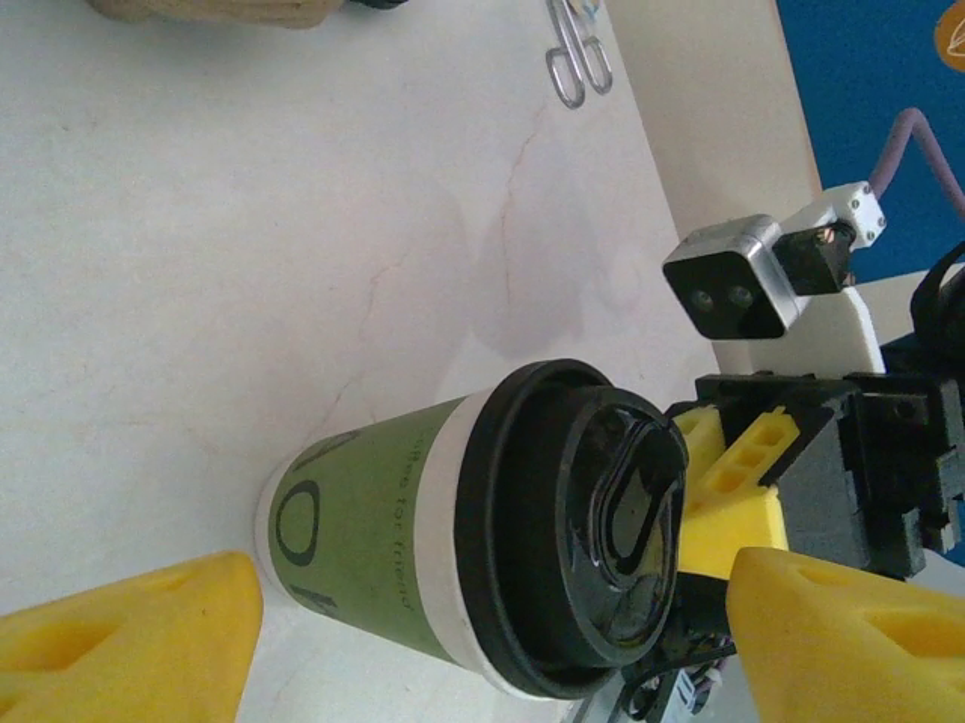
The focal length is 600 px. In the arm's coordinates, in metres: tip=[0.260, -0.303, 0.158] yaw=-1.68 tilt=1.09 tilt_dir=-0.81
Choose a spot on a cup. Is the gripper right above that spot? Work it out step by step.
Cup: at (407, 535)
Where the gripper would land: (134, 565)
Offset right in the image: about 0.026 m
Offset up in the image: about 0.008 m
Image right, in the arm's axes = (cos(yaw), sin(yaw)) = (cos(-1.68), sin(-1.68)) = (-0.109, -0.994)
Image up, in the arm's axes = (-sin(yaw), cos(yaw)) = (0.994, -0.109)
Move = offset right * image right + offset up * image up = 0.026 * (-0.109, -0.994) + 0.008 * (0.994, -0.109) = (0.005, -0.027) m
Target = tip + move = (0.260, -0.303) + (0.005, -0.027) = (0.265, -0.330) m
Length of the move = sqrt(0.005^2 + (-0.027)^2) = 0.027 m
Lined up (within 0.02 m)? 0.027 >= 0.02, so no
